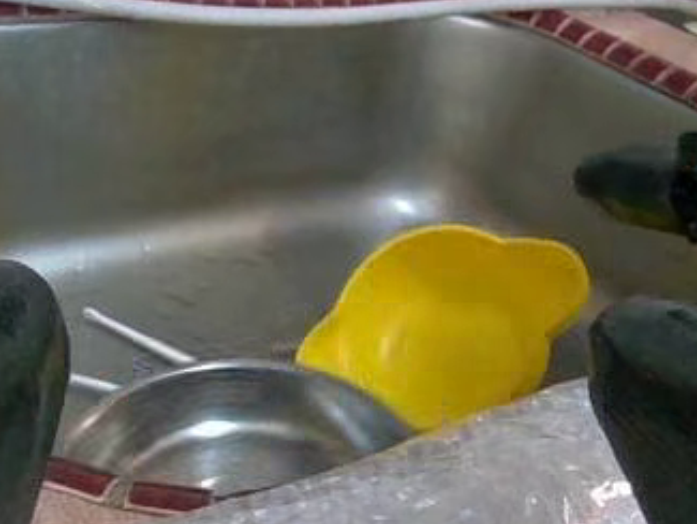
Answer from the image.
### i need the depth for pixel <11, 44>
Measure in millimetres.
About 404 mm

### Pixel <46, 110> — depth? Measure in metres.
About 0.427 m

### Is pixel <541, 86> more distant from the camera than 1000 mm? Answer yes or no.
No

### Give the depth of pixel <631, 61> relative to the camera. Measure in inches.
About 19.9 in

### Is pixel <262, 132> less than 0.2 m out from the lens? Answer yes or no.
No

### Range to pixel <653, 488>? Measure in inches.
About 3.6 in

